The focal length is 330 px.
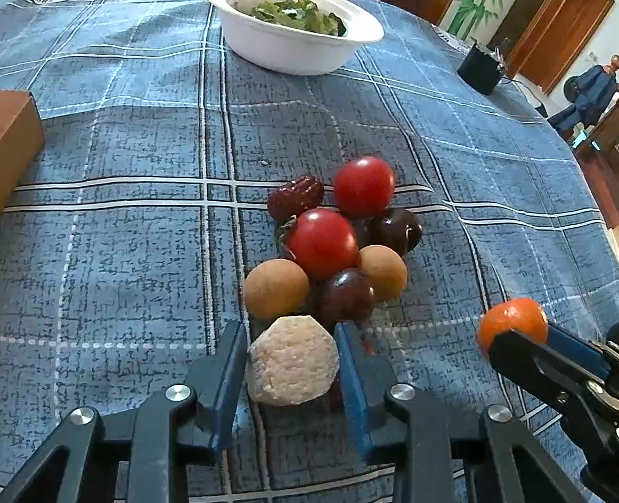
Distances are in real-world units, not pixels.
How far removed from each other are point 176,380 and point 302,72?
0.747 feet

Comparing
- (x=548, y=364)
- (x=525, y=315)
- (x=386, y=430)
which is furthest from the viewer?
(x=525, y=315)

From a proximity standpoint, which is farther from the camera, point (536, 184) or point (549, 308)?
point (536, 184)

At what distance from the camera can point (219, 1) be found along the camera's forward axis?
183 millimetres

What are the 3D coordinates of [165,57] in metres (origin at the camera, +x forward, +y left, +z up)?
(0.209, 0.112, 0.154)

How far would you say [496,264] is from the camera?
0.664 ft

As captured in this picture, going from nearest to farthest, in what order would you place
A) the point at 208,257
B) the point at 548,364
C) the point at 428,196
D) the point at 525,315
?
the point at 548,364 → the point at 525,315 → the point at 208,257 → the point at 428,196

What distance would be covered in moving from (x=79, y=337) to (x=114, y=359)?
0.75 inches

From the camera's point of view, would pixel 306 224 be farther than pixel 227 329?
Yes

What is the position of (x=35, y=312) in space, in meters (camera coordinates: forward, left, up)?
(0.106, 0.120, -0.028)

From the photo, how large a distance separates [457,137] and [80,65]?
0.331 metres

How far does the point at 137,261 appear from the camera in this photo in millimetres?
134

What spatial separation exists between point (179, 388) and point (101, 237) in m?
0.095

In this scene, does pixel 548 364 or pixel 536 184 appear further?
pixel 536 184

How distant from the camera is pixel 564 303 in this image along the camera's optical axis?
8.23 inches

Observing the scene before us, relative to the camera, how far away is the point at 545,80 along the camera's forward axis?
294.1 centimetres

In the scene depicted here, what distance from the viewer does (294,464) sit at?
112 mm

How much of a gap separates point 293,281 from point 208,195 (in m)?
0.067

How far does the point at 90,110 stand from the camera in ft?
0.537

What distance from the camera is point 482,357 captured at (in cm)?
16.3

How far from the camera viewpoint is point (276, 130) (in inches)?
7.72

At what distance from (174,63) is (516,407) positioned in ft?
1.091

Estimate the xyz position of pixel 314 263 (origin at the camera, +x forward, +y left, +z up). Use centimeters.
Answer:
(14.0, -0.2, -0.5)
